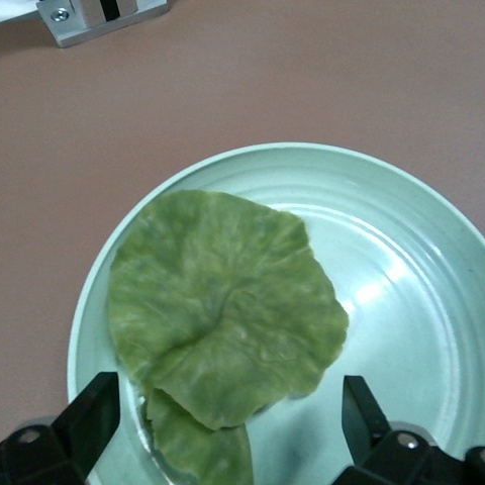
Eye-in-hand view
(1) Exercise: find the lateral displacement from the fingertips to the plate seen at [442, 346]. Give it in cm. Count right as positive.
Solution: +10.0
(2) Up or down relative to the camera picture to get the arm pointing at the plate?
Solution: up
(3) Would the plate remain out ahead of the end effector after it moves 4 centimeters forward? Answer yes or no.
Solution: No
